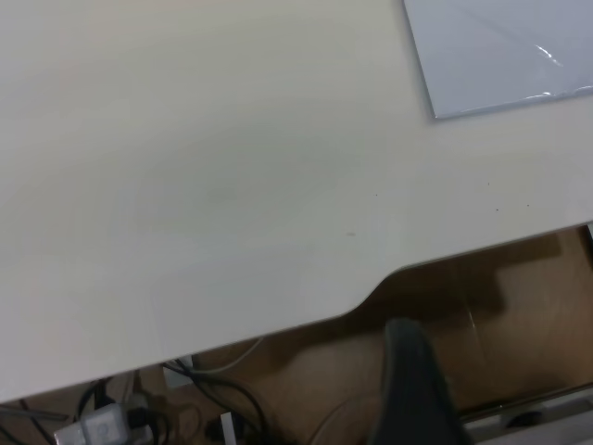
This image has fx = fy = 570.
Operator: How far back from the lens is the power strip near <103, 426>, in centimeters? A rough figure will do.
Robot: ~103 centimeters.
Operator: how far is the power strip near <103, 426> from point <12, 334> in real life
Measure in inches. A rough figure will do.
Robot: ~26 inches.
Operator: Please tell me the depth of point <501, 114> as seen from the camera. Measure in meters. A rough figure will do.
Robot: ~0.48 meters.
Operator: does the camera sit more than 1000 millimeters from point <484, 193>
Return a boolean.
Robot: False
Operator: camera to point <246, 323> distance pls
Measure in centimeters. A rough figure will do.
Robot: ~44 centimeters.
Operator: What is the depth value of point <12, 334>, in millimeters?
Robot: ~434 millimeters.
